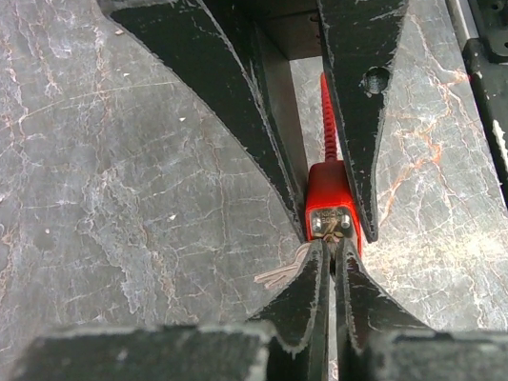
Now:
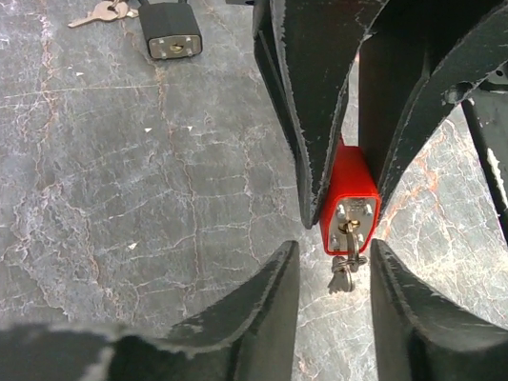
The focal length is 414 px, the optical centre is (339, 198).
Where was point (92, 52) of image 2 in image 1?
[136, 55]
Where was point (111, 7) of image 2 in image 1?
hidden
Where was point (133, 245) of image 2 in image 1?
[173, 216]
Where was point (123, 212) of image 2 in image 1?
[164, 190]
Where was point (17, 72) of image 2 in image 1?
[78, 77]
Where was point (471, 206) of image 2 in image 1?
[473, 175]
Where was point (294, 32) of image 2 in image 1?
moved
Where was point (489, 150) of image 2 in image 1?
[495, 122]
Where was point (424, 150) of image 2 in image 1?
[428, 125]
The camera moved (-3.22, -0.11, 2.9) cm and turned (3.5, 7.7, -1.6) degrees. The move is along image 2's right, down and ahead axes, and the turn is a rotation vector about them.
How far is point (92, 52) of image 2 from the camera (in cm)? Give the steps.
Match in image 1: (136, 55)
Lens distortion: small
Corrected for the turn = (136, 55) rotated by (-3.5, -7.7, 1.6) degrees = (71, 66)
Parallax in x = 71 − 92 = -21 px
Pixels from centre = 71 − 339 = -268 px
Depth = (focal length × move right − pixels from centre × move ahead) / parallax = (414 × (-3.22) − (-268) × 2.9) / (-21) = (-1333.08 − (-777.2)) / (-21) = -555.88 / (-21) = 26.5 cm
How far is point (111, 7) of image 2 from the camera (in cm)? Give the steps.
Match in image 1: hidden, so can't triangulate
Depth by eye ≈ 27.4 cm
